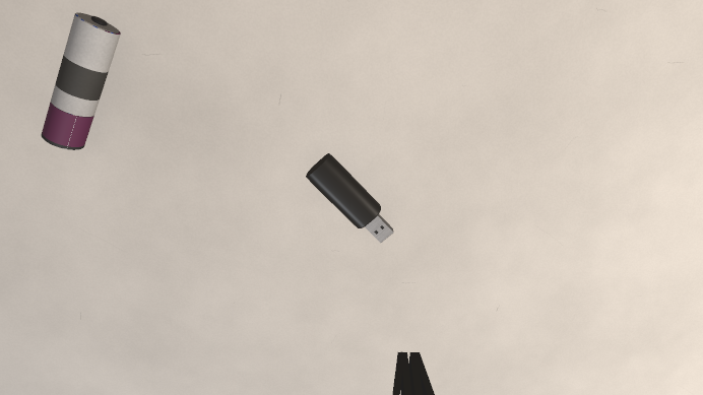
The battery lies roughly 15.3 cm from the fingertips.
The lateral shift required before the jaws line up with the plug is 2.1 cm left.
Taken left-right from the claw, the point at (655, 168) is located 12.1 cm right.
